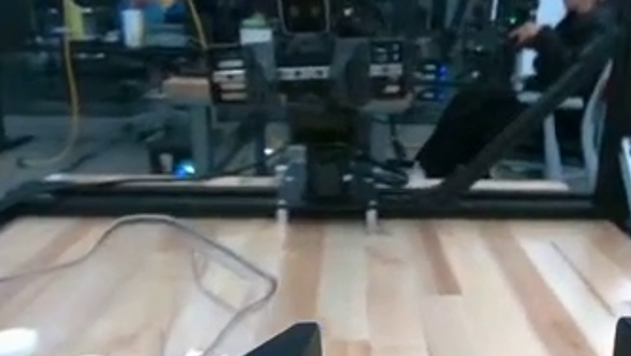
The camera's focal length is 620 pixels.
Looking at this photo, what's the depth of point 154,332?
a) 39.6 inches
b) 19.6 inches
b
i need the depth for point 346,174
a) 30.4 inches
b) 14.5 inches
a
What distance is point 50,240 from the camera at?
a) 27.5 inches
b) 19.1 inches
a
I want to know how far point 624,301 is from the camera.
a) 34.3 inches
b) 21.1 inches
b
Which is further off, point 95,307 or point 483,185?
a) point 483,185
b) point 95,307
a
